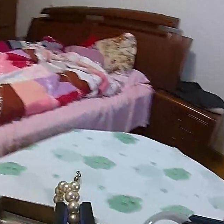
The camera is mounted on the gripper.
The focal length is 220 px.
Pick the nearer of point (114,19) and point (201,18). point (201,18)
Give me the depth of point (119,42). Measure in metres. 1.71m
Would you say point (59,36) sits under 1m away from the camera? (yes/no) no
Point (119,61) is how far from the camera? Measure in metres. 1.62m
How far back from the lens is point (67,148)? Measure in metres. 0.47m
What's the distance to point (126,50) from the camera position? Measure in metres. 1.68m
